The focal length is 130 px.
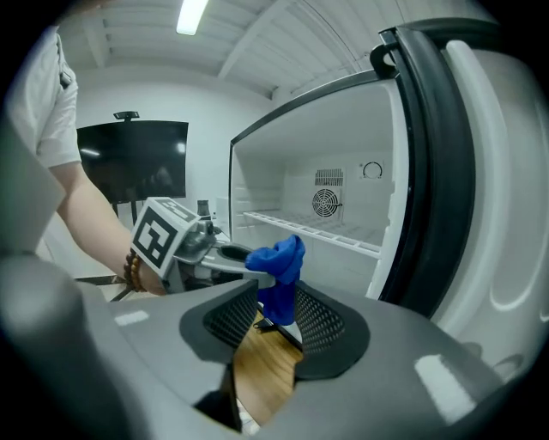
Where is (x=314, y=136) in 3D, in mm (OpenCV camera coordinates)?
(78, -169, 241)

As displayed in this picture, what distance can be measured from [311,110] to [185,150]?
4.312 ft

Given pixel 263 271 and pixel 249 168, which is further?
pixel 249 168

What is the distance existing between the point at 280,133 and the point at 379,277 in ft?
0.96

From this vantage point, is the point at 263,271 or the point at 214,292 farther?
the point at 263,271

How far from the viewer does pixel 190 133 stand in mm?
1249

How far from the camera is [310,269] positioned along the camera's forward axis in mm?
432

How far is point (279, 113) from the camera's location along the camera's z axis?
19.1cm

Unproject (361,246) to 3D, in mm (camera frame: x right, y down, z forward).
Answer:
(121, 42, 165)

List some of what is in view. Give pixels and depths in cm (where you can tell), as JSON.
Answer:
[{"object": "door", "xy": [446, 172]}, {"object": "cloth", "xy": [279, 266], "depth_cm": 13.8}, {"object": "counter", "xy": [257, 369]}]

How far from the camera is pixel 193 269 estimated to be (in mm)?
126

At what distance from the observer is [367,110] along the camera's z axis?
122 mm

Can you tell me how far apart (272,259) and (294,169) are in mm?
381

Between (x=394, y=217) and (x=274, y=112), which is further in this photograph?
(x=274, y=112)

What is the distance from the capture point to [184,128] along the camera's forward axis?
0.93 meters

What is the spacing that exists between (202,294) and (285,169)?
46.9 centimetres

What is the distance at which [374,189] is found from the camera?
264 millimetres

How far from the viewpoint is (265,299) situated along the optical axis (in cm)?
15.3
